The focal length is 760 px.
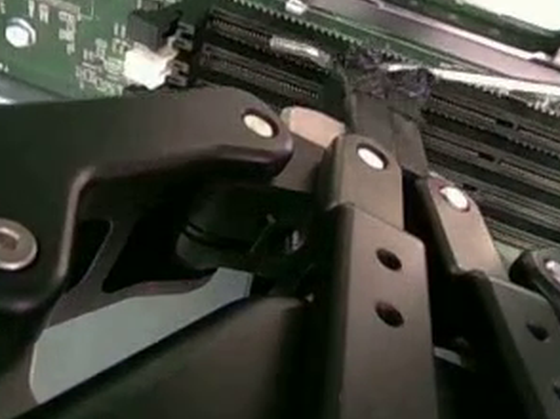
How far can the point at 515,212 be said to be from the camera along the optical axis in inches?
7.06

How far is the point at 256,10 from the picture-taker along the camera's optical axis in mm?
163

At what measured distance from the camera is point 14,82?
0.202m

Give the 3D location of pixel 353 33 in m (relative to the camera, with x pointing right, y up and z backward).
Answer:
(0.016, 0.038, -0.161)

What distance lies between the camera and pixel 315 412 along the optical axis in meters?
0.068

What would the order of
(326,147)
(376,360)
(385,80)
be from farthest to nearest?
(385,80) > (326,147) > (376,360)

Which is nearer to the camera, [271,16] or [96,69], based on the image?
[271,16]

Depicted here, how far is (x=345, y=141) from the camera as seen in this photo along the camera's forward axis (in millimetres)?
119

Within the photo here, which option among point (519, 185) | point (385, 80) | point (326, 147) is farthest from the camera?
point (519, 185)

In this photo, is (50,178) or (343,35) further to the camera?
(343,35)

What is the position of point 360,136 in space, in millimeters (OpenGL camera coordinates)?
(13, 12, -123)

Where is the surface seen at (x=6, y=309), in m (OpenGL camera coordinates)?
(-0.024, -0.009, -0.068)

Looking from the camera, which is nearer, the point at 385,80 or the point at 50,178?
the point at 50,178

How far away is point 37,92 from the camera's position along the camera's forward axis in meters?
0.202

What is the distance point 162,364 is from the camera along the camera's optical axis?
7.4 cm

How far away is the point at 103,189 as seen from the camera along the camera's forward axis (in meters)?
0.089

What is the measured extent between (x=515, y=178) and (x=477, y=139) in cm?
1.4

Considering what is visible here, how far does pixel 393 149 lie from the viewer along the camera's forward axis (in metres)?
0.131

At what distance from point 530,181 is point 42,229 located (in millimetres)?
126

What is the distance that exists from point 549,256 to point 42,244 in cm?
8.4

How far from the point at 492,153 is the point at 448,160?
0.010 meters

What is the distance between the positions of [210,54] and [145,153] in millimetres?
79

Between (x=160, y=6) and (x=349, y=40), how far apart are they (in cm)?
4.4
